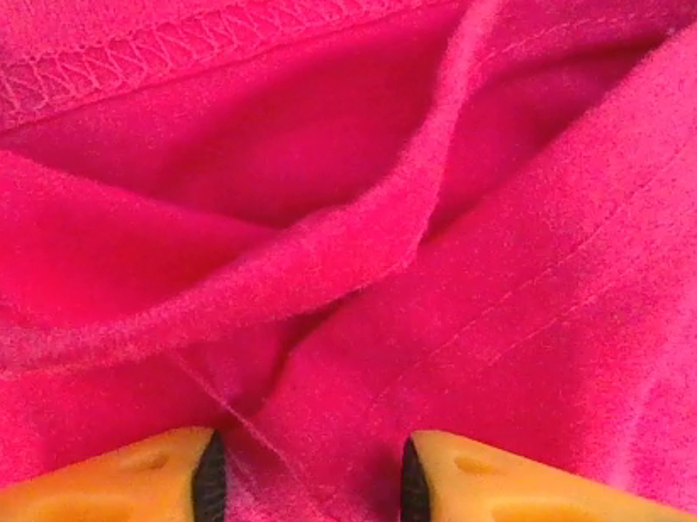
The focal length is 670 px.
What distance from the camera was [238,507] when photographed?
0.314 feet

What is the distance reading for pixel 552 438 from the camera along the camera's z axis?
0.107 meters

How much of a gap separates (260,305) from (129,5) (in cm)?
4.2

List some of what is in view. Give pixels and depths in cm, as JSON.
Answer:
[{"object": "stitched hem", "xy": [202, 27], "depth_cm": 8.5}]

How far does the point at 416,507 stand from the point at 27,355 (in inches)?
2.02

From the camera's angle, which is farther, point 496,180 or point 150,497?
point 496,180

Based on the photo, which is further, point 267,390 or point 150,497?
point 267,390

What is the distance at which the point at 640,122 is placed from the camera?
10.1 centimetres

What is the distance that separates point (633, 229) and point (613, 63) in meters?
0.028

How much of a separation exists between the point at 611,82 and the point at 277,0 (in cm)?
5.6

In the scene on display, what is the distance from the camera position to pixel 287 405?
0.311ft

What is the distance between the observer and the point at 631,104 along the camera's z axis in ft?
0.329

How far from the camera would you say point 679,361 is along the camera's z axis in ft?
0.395

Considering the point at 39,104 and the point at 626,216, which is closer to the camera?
the point at 39,104

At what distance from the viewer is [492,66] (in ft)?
0.329

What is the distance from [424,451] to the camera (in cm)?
8.5

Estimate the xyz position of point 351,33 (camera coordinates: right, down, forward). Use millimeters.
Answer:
(0, -32, 93)

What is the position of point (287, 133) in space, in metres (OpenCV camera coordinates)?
(-0.009, -0.018, 0.094)
